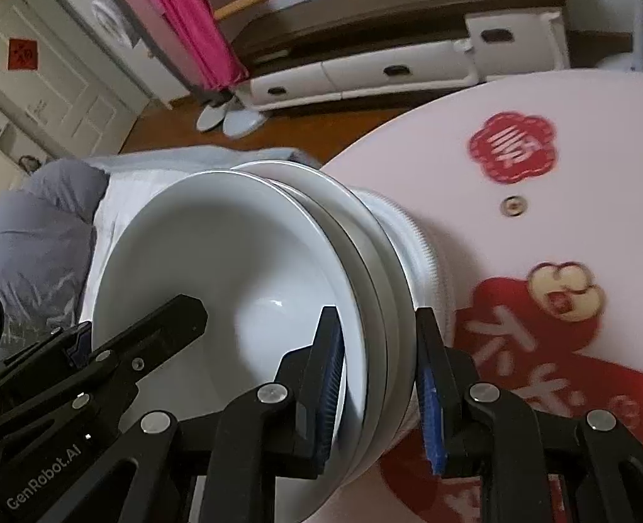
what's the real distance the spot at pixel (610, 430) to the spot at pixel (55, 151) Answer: 370.7 centimeters
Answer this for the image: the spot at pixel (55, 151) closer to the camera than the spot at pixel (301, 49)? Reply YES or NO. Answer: NO
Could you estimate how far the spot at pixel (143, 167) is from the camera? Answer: 118.2 centimeters
